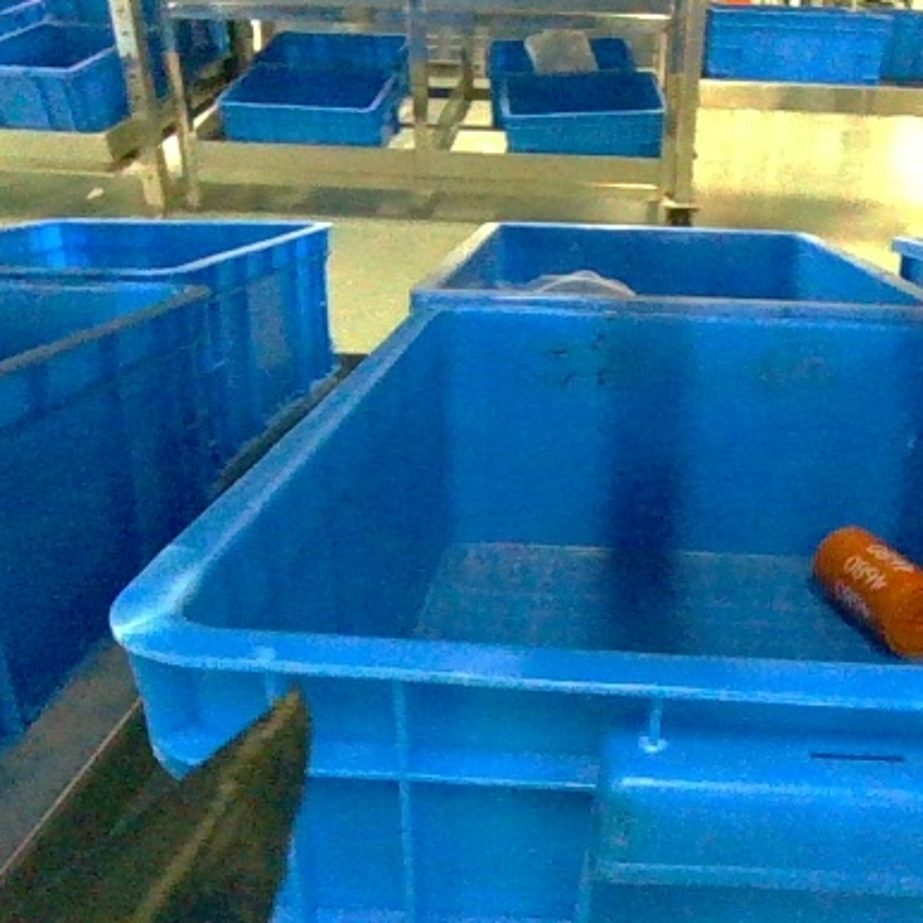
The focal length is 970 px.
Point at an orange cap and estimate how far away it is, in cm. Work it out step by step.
Pixel: (883, 589)
Opposite edges: (860, 625), (906, 558)
Span in pixels = √((906 − 860)² + (625 − 558)²) = 81 px
True span ≈ 4.3 cm
Distance from the camera = focal length × true span ÷ span in pixels = 970 × 4.3 ÷ 81 = 51.5 cm
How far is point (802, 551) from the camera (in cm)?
60.8
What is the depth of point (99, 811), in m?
0.379
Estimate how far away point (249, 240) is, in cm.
99.9
